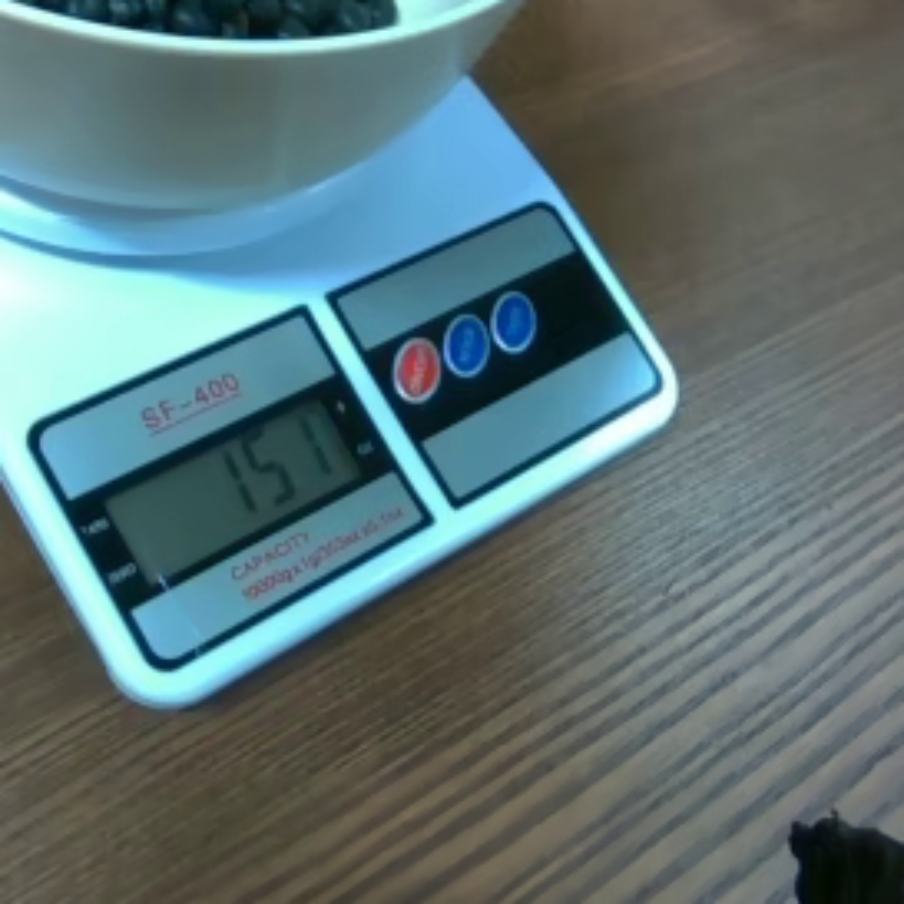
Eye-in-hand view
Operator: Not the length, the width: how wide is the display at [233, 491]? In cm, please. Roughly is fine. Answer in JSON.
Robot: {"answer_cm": 2}
